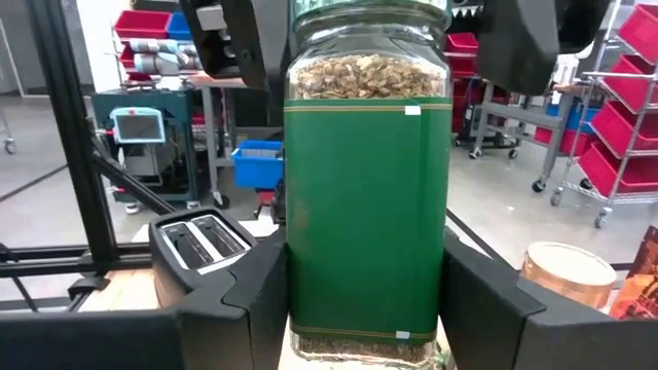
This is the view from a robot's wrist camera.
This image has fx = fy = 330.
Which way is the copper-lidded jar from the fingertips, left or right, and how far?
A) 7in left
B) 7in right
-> B) 7in right
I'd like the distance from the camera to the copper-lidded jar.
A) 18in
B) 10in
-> B) 10in
